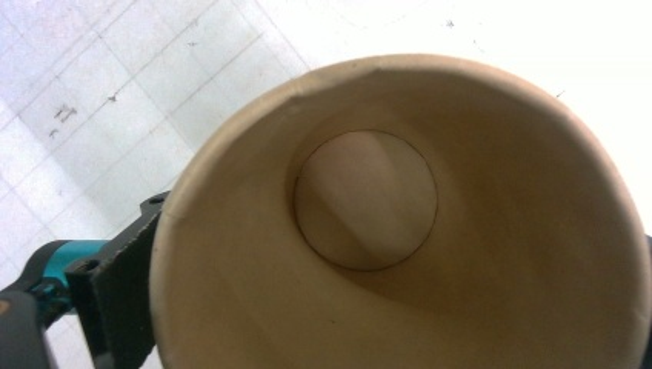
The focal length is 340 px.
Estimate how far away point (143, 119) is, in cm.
12.6
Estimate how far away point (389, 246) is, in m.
0.123
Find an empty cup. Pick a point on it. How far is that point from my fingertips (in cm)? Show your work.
Where the fingertips would meet: pixel (351, 203), depth ≈ 11.2 cm
Empty cup: pixel (385, 231), depth ≈ 12.3 cm
Ahead = object depth - fingertip depth = 12.3 - 11.2 = 1.1 cm
Right of the fingertips ≈ 1.3 cm
Down from the fingertips ≈ 1.1 cm
Straight-line distance = sqrt(ahead^2 + right^2 + down^2) = sqrt(1.1^2 + 1.3^2 + 1.1^2) = 2.0 cm
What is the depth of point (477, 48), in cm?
11.6
